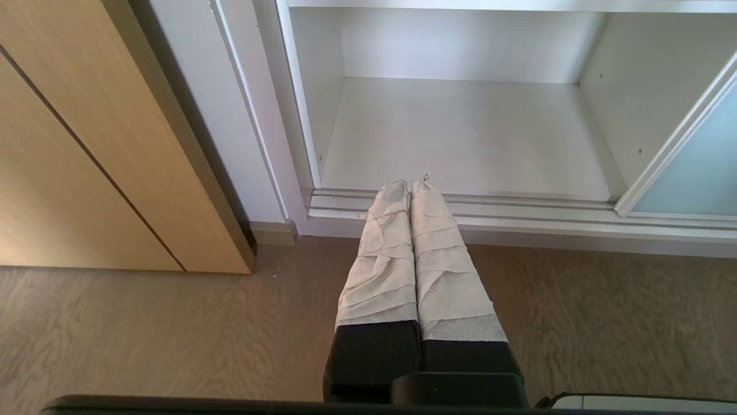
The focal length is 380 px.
Could you work out the distance between the spot at pixel (428, 132) and the spot at pixel (654, 245)?
[A] 306 mm
[B] 157 mm
[C] 595 mm
[D] 1159 mm
Answer: C
Would you say the spot at pixel (428, 132) or the spot at pixel (94, 172) is farther from the camera?
[A] the spot at pixel (94, 172)
[B] the spot at pixel (428, 132)
Answer: B
Taking depth into account, what's the distance between the spot at pixel (47, 129) and the spot at pixel (94, 172)?
[A] 50 mm
[B] 83 mm
Answer: B
